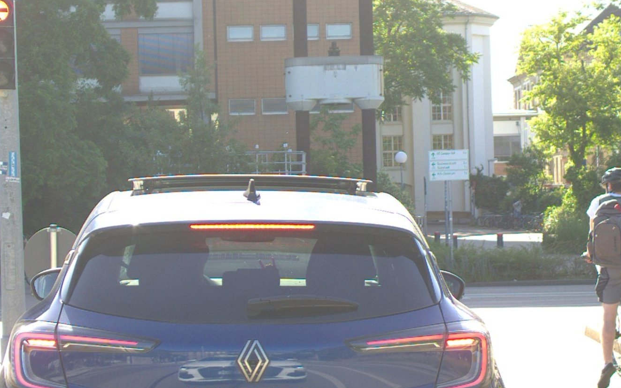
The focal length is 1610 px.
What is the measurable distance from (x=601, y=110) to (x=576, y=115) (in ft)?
4.24

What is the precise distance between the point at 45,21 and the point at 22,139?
4104 mm

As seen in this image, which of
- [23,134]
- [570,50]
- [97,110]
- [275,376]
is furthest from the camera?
[570,50]

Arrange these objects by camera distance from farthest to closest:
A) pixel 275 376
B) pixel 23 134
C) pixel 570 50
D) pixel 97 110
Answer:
pixel 570 50 → pixel 97 110 → pixel 23 134 → pixel 275 376

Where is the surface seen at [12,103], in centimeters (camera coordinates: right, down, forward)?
(-972, -293, 5249)

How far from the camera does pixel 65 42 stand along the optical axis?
5392 cm

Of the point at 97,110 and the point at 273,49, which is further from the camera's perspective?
the point at 273,49

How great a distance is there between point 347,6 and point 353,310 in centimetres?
7537

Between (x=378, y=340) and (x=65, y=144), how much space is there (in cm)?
4959

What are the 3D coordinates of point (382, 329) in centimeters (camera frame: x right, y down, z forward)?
(22, 41, 495)

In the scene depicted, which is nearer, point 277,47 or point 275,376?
point 275,376

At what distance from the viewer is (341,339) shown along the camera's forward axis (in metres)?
4.93

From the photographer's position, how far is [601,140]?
258ft

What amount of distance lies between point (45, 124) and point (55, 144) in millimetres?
3280

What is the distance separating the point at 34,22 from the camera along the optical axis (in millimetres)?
62466

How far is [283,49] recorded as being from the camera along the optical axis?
261 feet

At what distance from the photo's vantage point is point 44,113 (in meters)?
52.4

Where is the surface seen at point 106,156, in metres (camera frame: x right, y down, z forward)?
(-6.88, -1.27, 54.30)

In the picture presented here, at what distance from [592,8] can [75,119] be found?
2685 cm

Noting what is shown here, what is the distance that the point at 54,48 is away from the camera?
53.4 m

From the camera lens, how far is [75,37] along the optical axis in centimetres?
5445

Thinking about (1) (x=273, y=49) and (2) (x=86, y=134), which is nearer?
(2) (x=86, y=134)

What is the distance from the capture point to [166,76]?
79767 millimetres
